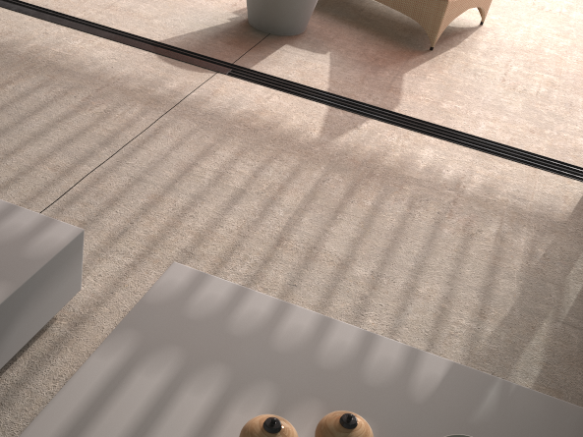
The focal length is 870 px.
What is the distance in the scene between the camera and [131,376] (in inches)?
74.0

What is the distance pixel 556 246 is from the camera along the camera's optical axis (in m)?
3.07

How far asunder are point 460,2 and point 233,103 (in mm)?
1620

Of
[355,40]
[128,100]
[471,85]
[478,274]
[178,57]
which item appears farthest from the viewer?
[355,40]

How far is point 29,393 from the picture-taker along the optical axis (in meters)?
2.13

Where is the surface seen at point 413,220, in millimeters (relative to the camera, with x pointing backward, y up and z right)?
(-3064, -6, 430)

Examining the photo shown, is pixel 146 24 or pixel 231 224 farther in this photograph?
pixel 146 24

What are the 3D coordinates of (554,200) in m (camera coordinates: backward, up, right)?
(-3.35, 0.07, 1.02)

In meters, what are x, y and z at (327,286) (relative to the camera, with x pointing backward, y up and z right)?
(-2.67, -0.21, 0.11)

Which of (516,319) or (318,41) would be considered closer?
(516,319)

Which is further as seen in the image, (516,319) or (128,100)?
(128,100)

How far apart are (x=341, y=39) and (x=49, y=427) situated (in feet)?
10.4

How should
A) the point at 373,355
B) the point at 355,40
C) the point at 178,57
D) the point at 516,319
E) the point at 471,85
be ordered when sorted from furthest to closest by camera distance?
the point at 355,40 > the point at 471,85 > the point at 178,57 > the point at 516,319 > the point at 373,355

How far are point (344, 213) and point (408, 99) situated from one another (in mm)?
1147

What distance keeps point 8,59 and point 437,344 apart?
221cm

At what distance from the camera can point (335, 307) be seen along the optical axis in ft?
8.48

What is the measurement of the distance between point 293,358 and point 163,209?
3.38ft

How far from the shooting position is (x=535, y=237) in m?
3.10

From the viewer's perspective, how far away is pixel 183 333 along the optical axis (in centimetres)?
202

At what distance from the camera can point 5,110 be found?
10.7 ft

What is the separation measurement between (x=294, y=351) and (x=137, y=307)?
38 cm

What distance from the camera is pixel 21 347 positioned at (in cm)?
217

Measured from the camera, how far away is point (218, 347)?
200 cm
